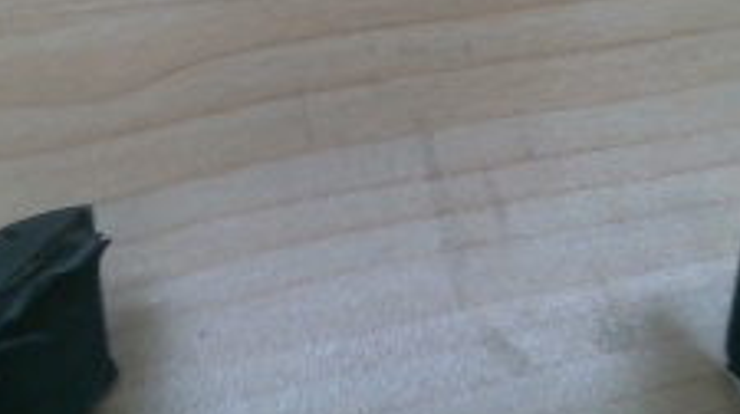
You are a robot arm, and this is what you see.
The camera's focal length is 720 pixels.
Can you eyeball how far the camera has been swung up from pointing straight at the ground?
25°
